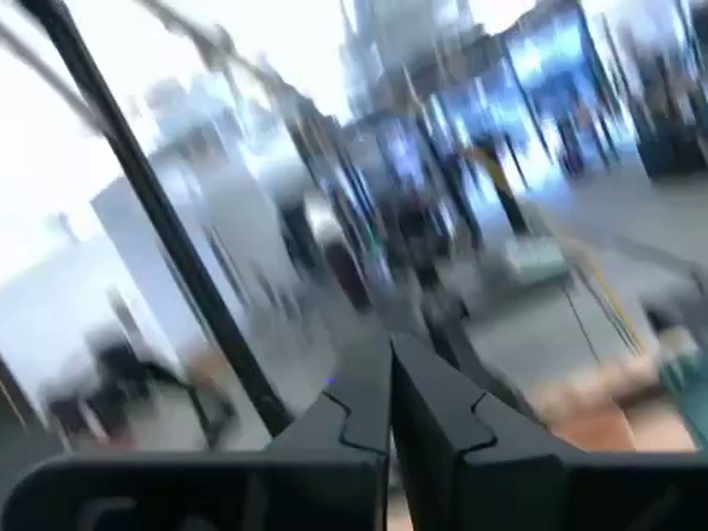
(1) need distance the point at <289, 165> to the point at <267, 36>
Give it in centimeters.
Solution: The distance is about 103.0 centimeters.
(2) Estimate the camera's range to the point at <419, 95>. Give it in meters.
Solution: Somewhere near 3.837 meters.
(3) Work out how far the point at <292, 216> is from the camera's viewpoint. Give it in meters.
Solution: Somewhere near 3.870 meters.
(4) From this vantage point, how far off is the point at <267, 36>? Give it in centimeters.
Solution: Somewhere near 378.0 centimeters.
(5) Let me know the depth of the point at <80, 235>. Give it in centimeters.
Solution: I'd estimate 367.9 centimeters.
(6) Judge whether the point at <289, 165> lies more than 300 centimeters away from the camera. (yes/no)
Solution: Yes
